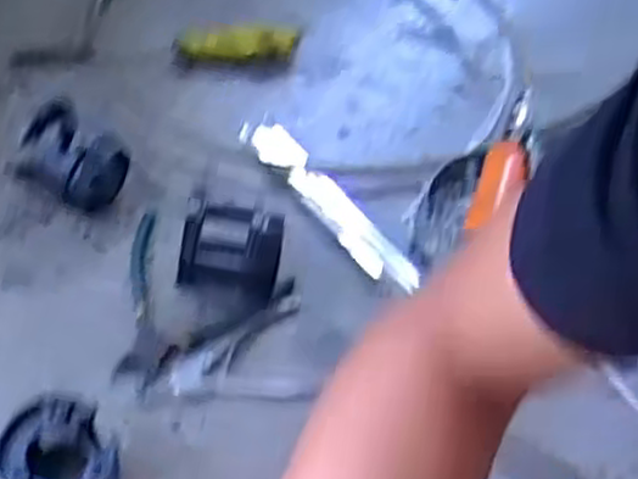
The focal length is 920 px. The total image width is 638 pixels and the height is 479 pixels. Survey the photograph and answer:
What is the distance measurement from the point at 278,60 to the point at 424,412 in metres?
0.562

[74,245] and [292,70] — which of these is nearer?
[74,245]

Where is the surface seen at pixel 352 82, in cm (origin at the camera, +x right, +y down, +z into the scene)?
(3.1, -14.9, 87.1)

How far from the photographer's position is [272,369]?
672 millimetres

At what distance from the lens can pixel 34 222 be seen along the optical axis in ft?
2.413

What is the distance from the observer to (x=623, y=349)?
1.144ft

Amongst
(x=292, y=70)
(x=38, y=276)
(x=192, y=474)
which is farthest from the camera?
(x=292, y=70)

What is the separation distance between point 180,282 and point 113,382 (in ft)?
0.303

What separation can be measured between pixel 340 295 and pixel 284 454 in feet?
0.446

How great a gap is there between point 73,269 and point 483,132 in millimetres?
378

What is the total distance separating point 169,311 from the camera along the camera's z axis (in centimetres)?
69.5

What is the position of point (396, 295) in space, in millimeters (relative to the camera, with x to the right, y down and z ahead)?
(60, 44, 735)

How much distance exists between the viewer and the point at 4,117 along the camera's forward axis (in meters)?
0.760

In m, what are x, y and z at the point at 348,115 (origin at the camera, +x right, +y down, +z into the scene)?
(0.026, -0.114, 0.839)

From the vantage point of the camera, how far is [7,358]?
68.3 centimetres

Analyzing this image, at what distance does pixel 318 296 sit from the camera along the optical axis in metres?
0.715

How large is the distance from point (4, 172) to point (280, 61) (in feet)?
0.931

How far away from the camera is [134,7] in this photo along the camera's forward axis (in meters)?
0.956

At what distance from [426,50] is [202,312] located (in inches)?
14.94

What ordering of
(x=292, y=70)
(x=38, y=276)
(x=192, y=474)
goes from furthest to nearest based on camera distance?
(x=292, y=70) > (x=38, y=276) > (x=192, y=474)

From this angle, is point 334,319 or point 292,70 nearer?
point 334,319

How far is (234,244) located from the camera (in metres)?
0.696
